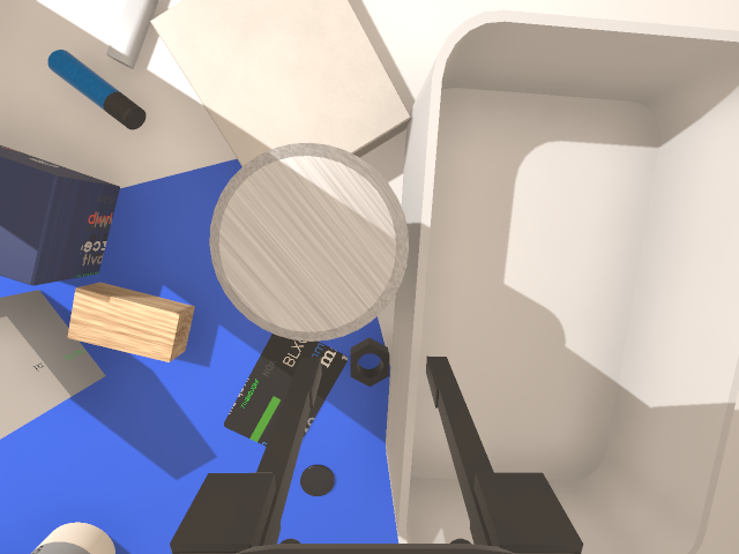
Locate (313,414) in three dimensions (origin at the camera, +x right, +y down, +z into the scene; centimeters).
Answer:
(-3.9, 9.7, 23.5)

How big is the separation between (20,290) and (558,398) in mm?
369

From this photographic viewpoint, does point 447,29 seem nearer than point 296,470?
Yes

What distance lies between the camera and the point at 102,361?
0.224m

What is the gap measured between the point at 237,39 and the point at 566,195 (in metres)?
0.215

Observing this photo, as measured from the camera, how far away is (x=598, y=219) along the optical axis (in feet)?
0.724

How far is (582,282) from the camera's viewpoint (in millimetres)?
227

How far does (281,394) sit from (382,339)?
0.080m

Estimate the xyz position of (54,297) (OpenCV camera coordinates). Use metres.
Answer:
(-0.204, 0.013, 0.216)

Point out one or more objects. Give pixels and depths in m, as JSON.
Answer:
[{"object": "card", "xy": [275, 382], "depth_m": 0.230}, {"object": "battery", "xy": [96, 89], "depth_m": 0.187}, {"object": "bin", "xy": [573, 274], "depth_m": 0.226}, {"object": "box", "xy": [284, 73], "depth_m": 0.179}, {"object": "can", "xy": [308, 241], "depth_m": 0.085}, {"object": "coin", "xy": [316, 480], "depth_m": 0.241}]

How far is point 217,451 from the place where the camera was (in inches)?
9.33

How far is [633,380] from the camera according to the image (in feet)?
0.743

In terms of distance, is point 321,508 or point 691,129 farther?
point 321,508

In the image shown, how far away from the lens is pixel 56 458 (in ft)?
0.763

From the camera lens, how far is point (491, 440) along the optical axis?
0.792ft

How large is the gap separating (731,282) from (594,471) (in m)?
0.164

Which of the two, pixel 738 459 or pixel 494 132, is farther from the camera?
pixel 738 459

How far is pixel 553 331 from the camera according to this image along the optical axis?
0.231m
